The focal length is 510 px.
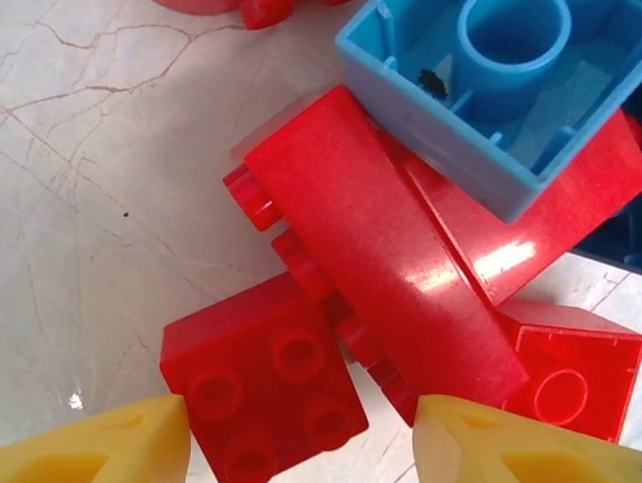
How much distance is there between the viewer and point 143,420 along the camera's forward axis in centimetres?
7.8

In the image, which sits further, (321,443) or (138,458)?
(321,443)

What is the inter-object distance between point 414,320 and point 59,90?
78 mm

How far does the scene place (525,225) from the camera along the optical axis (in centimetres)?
8.9

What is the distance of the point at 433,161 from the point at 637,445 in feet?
0.402

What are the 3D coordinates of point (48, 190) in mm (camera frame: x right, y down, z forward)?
(-53, -10, 96)

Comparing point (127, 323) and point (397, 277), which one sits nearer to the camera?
point (397, 277)

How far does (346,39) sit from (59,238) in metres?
0.069

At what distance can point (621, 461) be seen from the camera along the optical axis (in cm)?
6.7

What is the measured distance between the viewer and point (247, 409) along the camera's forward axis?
93mm

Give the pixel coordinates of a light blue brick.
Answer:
[512,59]

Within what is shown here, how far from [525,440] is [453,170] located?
1.55 inches

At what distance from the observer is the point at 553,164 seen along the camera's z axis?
6.1 cm

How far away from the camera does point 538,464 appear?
0.072m

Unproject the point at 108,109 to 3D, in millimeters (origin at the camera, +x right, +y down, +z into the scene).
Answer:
(-41, -26, 96)

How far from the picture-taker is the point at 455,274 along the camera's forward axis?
0.086 metres

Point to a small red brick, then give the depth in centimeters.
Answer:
(266, 403), 9.3 centimeters

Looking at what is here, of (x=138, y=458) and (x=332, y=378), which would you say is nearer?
(x=138, y=458)

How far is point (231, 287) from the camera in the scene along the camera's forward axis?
109 mm
